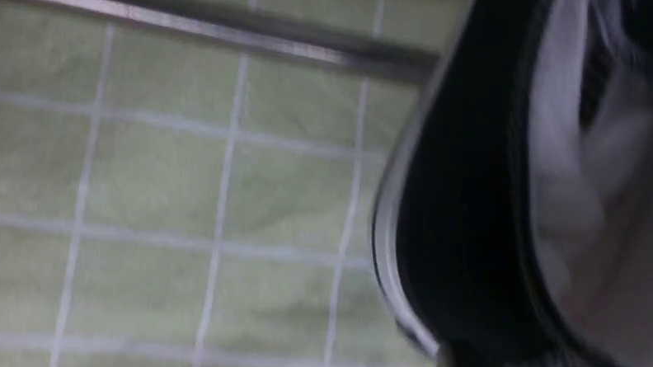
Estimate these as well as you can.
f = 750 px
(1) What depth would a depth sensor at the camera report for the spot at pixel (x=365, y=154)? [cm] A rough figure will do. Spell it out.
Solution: twenty-eight centimetres
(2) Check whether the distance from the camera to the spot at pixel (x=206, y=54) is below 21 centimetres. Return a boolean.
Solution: false
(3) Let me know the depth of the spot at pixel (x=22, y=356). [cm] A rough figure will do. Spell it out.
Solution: twenty-four centimetres
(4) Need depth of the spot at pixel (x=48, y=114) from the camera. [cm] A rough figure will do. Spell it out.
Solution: twenty-five centimetres
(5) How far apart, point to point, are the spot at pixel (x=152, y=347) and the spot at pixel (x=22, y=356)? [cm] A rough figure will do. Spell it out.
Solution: four centimetres
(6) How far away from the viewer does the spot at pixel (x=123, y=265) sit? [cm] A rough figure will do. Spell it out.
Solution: twenty-five centimetres
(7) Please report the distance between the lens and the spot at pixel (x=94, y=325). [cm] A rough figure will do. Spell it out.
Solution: twenty-five centimetres
